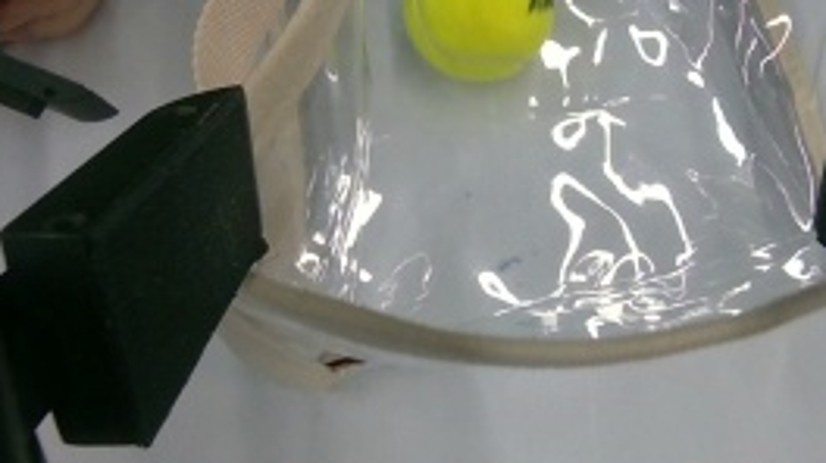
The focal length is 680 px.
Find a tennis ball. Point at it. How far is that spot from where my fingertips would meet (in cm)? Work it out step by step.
Where the fingertips would meet: pixel (543, 173), depth: about 11.2 cm
Tennis ball: pixel (480, 4), depth: about 28.6 cm
Ahead = object depth - fingertip depth = 28.6 - 11.2 = 17.4 cm
Right of the fingertips: about -1.3 cm
Down from the fingertips: about -6.1 cm
Straight-line distance = sqrt(ahead^2 + right^2 + down^2) = sqrt(17.4^2 + (-1.3)^2 + (-6.1)^2) = 18.5 cm
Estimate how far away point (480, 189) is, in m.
0.321
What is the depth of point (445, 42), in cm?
29.6
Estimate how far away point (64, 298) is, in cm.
6.3
